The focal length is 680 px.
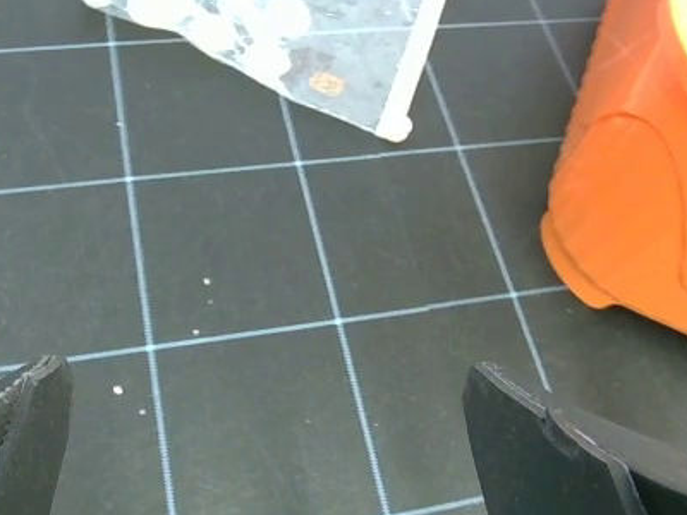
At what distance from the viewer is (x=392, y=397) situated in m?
0.364

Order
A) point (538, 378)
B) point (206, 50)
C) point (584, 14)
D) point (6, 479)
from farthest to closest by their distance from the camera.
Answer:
1. point (584, 14)
2. point (206, 50)
3. point (538, 378)
4. point (6, 479)

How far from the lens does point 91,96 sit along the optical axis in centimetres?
41.7

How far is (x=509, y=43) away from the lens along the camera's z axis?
51.7cm

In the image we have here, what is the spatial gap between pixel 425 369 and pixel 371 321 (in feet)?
0.130

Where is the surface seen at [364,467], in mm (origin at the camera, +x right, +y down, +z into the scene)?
(11, 108, 342)

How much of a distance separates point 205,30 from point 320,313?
0.680ft

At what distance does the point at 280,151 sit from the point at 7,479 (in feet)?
1.114

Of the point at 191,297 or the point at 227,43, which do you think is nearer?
the point at 191,297

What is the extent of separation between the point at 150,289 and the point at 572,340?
0.245 meters

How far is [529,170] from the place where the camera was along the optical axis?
1.512ft

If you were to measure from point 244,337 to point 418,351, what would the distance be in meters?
0.097

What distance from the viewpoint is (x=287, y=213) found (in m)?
0.406

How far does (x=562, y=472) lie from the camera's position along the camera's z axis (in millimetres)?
98

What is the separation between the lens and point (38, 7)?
17.45 inches

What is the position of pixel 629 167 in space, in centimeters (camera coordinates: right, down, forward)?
(13.6, -4.2, 33.7)

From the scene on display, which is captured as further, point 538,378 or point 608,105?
point 538,378

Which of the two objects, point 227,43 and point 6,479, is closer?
point 6,479

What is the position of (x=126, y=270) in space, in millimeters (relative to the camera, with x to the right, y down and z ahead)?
(-121, 7, 367)

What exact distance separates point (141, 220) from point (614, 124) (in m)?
0.254

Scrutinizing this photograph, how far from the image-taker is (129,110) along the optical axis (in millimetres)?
418

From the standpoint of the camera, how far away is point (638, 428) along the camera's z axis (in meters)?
0.386

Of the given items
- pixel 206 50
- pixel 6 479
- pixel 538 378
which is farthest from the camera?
pixel 206 50
